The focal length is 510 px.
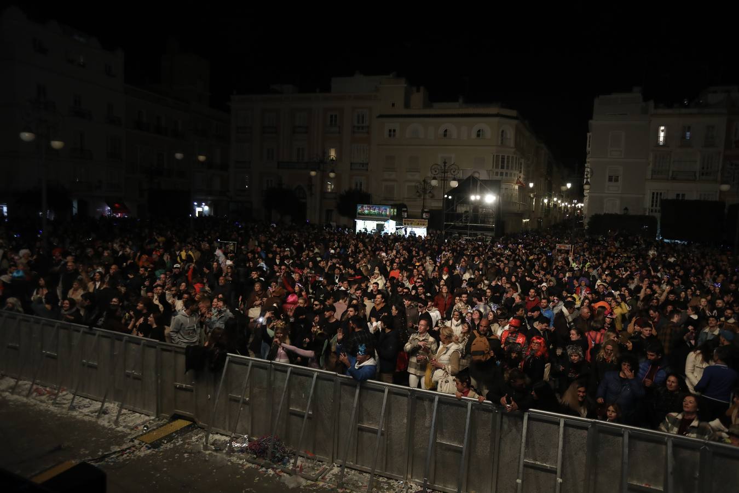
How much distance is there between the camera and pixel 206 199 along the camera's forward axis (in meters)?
48.4

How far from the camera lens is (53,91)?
34.6m

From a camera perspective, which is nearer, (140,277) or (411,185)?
(140,277)

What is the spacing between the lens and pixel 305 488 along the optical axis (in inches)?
212

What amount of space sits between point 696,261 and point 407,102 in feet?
103

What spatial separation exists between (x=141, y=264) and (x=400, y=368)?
882 cm

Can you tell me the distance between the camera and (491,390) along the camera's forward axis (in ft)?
16.9

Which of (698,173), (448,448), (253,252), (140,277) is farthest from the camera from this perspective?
(698,173)

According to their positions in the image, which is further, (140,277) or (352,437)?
(140,277)

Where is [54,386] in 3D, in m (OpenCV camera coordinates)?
(-4.69, 2.08, 7.58)

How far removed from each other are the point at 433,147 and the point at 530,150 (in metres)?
13.2

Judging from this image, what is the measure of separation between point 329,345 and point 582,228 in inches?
1553

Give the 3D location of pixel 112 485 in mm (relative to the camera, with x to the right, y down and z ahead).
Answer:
(-2675, 2487, 5301)

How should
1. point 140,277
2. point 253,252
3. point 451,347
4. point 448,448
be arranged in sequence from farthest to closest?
1. point 253,252
2. point 140,277
3. point 451,347
4. point 448,448

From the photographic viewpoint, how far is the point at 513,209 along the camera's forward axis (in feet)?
145

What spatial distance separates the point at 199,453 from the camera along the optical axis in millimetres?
6035

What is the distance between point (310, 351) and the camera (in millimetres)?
6727

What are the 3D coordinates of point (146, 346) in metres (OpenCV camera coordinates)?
(-2.99, 1.34, 6.82)

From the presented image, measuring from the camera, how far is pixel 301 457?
19.5 feet

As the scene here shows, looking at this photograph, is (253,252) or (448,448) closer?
(448,448)

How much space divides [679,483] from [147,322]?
22.1 ft

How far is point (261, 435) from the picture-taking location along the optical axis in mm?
6148

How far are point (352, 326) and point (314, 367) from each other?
2.57 ft
